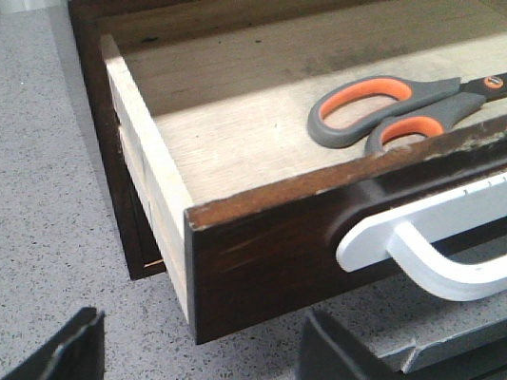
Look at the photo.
Question: Which of the scissors seen at (427, 108) or the white curved handle seen at (453, 280) would a wiper moving downward from the image's top border reach sooner?
Answer: The scissors.

Question: Suppose a sound pulse were emitted from the camera. Which would it hit sooner, the white curved handle seen at (453, 280) or the scissors seen at (427, 108)?
Answer: The white curved handle.

Question: Rebuilding this photo as paper cutout layers, should the scissors seen at (427, 108) be placed in front of the white curved handle seen at (453, 280)?
Answer: No.

Question: Hooking the scissors seen at (427, 108) and towing it rightward across the picture would take it which way, toward the centre or away from the centre?
Answer: Away from the centre.

